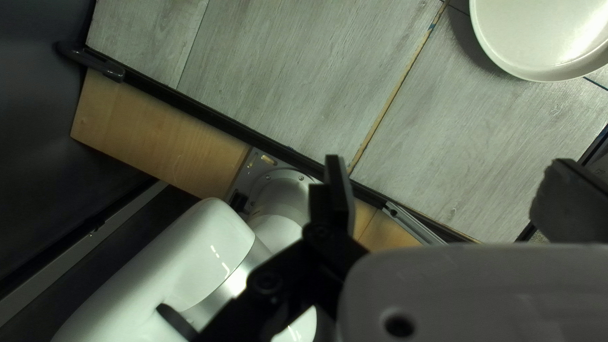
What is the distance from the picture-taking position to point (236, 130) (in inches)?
21.67

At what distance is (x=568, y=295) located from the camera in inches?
2.70

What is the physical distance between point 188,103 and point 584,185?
517 millimetres

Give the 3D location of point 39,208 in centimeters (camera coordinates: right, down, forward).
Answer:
(-42.4, 6.1, 55.1)

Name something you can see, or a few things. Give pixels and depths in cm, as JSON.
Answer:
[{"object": "plate", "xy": [545, 38], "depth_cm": 49.0}]

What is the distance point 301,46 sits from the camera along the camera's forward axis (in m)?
0.516

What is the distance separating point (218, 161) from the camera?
0.580m

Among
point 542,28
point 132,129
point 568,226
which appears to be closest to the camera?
point 568,226

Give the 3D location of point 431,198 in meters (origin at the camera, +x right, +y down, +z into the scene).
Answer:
(0.217, 0.045, 0.572)

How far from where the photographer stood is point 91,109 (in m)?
0.569

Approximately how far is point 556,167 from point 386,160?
423 millimetres

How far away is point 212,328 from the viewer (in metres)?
0.086

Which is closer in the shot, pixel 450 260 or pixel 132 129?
pixel 450 260

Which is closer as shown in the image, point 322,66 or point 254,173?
point 322,66

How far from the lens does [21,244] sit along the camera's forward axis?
1.744 ft

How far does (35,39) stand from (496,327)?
595mm

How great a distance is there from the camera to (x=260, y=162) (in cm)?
57.1

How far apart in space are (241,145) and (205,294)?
304 mm
